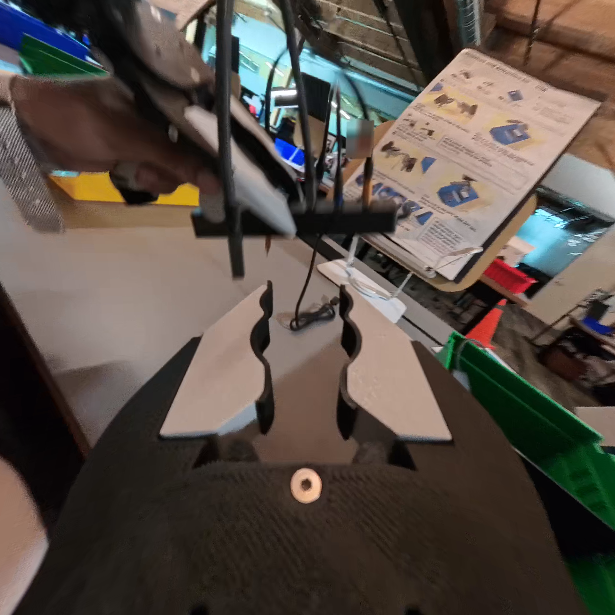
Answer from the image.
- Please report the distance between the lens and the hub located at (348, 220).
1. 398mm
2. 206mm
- 2
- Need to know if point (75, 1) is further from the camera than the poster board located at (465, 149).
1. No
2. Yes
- 1
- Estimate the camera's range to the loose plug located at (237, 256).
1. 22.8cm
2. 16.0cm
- 2
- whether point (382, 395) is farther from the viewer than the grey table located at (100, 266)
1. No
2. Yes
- 1
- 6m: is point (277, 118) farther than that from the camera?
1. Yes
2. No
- 2
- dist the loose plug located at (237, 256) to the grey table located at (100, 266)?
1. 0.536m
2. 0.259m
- 2
